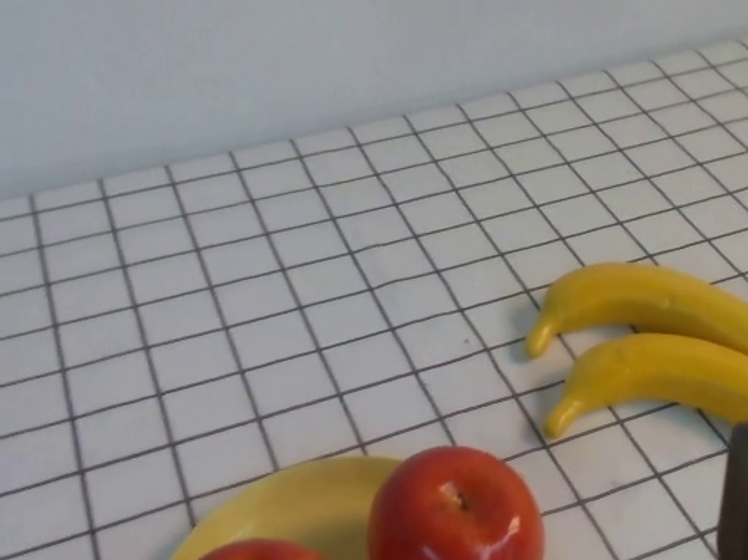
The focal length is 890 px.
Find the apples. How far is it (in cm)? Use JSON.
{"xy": [453, 531], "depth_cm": 37.8}
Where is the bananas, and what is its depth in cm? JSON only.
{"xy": [694, 378], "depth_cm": 50.2}
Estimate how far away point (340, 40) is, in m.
0.69
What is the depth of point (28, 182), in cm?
66.5
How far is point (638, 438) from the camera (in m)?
0.51
